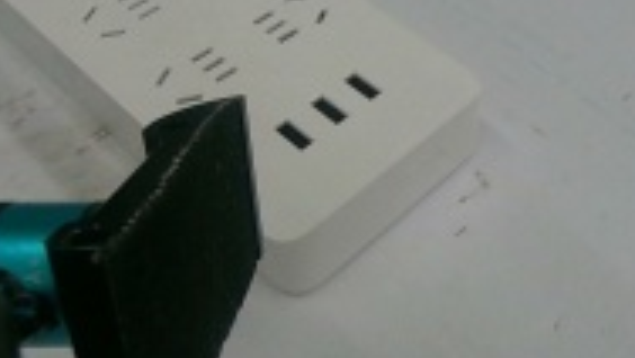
Input: distance camera the spot at pixel (461, 52)
Answer in centimetres. Answer in JSON.
Output: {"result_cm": 28.0}
Input: How far from the camera would you say the spot at pixel (400, 292) is? Answer in centimetres. Answer in JSON.
Output: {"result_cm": 22.0}
Input: The spot at pixel (21, 251) and the spot at pixel (86, 62): distance? Answer in centimetres. Answer in JSON.
Output: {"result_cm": 17.2}
Input: What depth would a depth sensor at the camera report for the spot at pixel (146, 62)? Answer in centimetres. Answer in JSON.
Output: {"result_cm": 24.8}
Input: What's the z-distance of the spot at pixel (336, 295) from the camera? Answer in centimetres. Answer in JSON.
Output: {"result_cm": 22.2}
Input: Estimate the distance that separates the spot at pixel (336, 295) and the spot at pixel (400, 292). Answer in centimetres. Answer in JSON.
Output: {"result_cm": 1.9}
